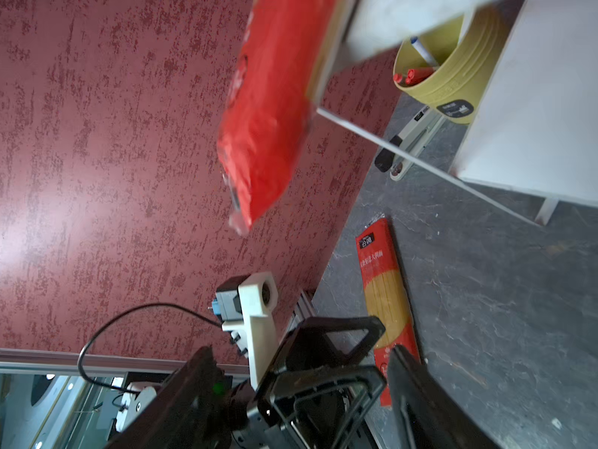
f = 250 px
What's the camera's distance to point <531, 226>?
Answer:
30.5 centimetres
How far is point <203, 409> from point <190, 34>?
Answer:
59.6 centimetres
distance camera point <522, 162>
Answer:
18.4 centimetres
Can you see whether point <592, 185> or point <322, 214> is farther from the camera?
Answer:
point <322, 214>
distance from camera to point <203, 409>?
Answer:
8.7 centimetres
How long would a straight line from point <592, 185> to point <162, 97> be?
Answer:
61.4 centimetres
